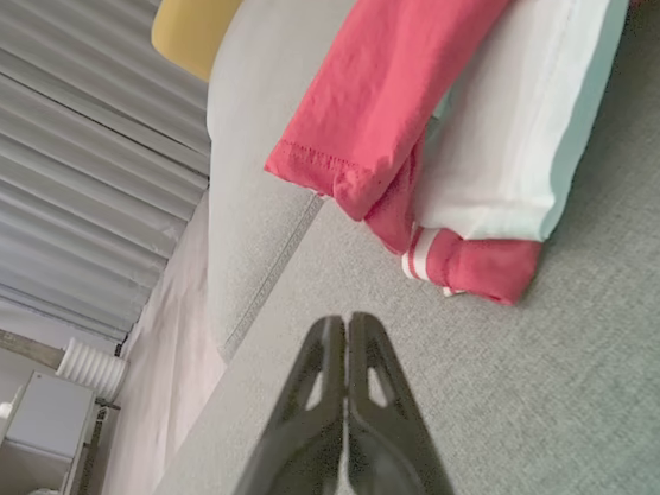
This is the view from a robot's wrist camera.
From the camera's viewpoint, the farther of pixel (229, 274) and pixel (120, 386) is pixel (120, 386).
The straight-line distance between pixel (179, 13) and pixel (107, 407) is 2.04m.
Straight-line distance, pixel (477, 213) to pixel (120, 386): 3.53m.
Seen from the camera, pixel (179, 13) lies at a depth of 2.63m.
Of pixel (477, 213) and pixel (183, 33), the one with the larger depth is pixel (183, 33).
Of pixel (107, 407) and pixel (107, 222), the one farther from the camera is pixel (107, 222).
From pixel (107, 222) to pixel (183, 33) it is 1.59m.
